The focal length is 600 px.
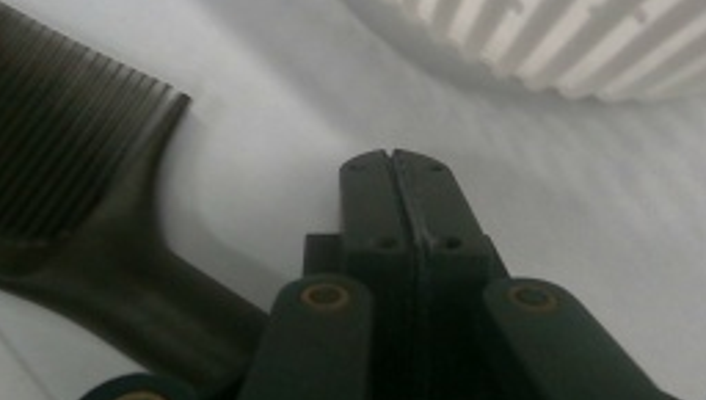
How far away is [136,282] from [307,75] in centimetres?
5.1

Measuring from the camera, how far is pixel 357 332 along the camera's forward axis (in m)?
0.064

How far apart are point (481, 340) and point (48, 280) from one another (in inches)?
3.03

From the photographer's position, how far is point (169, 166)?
118mm

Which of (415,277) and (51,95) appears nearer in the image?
(415,277)

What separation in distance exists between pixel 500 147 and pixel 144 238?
7.0 centimetres

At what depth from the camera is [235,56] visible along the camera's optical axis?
0.121 metres

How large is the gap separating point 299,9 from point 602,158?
6.8 cm

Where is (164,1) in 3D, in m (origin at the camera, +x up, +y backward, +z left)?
(0.041, -0.122, 0.039)

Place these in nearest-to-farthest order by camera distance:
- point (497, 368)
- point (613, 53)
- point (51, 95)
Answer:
point (497, 368), point (613, 53), point (51, 95)

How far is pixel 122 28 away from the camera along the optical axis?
0.398 ft

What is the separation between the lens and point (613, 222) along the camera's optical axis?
11.7 centimetres

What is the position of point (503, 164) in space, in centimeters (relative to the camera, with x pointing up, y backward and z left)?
(0.7, -11.8, -2.9)

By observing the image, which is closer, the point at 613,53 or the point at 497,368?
the point at 497,368

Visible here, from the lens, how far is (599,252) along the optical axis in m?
0.116

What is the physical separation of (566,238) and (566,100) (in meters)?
0.027

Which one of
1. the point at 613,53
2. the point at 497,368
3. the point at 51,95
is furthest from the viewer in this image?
the point at 51,95

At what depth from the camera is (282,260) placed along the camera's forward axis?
11.6 centimetres

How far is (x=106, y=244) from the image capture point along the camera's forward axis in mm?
106

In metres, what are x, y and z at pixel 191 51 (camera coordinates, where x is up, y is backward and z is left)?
(0.031, -0.121, 0.033)

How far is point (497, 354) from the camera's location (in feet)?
0.215

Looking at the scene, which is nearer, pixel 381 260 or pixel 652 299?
pixel 381 260

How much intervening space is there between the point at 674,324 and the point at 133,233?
10.1cm
